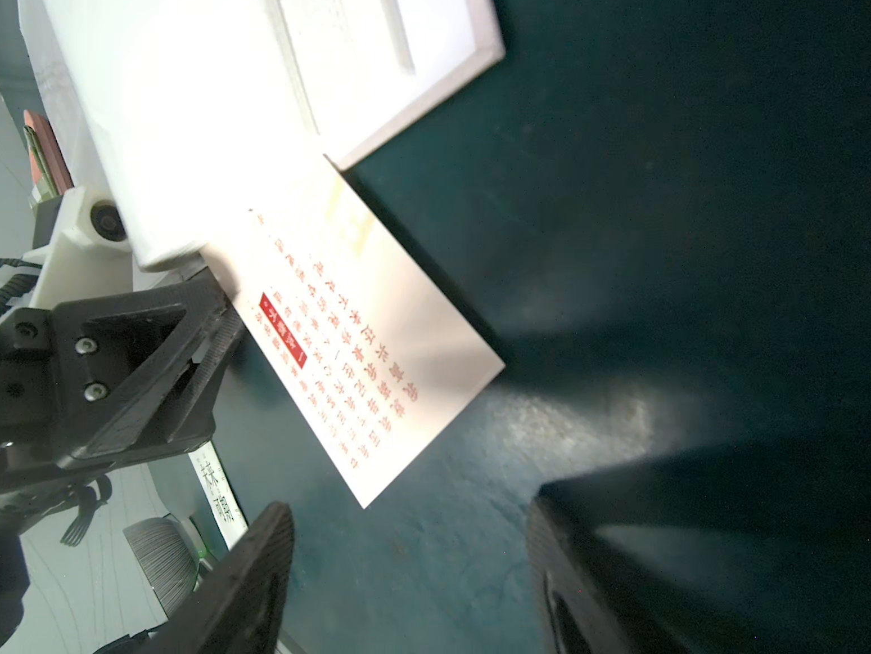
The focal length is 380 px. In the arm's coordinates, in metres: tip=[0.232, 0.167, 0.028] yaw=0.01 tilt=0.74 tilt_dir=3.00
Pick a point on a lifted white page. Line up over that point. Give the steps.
Lifted white page: at (180, 154)
Going straight down, the gripper lands at: (458, 469)
Error right in the picture: about -0.125 m
Error up in the picture: about 0.082 m
Picture right, in the arm's axes = (cos(yaw), sin(yaw)) = (cos(0.01), sin(0.01)) = (1.000, 0.010)
Picture up, in the arm's axes = (-sin(yaw), cos(yaw)) = (-0.010, 1.000)
Move = error right * picture right + error up * picture up = -0.125 * (1.000, 0.010) + 0.082 * (-0.010, 1.000) = (-0.126, 0.081) m
Goal = tip + move = (0.232, 0.167) + (-0.126, 0.081) = (0.106, 0.248) m
Length of the move = sqrt((-0.126)^2 + 0.081^2) = 0.150 m
Lined up already (within 0.02 m)? 0.150 >= 0.02, so no
